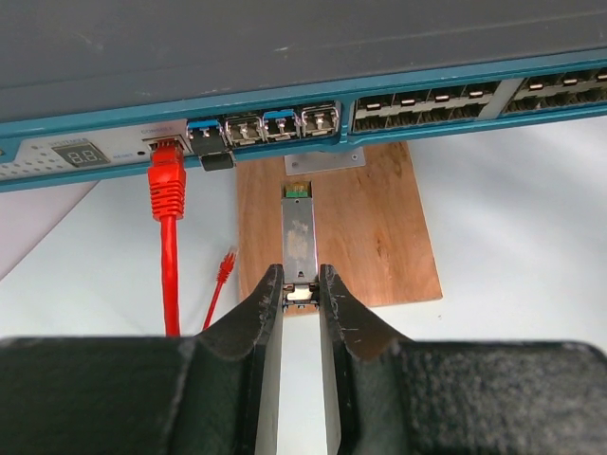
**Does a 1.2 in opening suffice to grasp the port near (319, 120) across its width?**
Yes.

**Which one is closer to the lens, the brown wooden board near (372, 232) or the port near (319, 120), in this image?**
The port.

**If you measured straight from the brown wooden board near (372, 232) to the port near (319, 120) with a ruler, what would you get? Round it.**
About 29 cm.

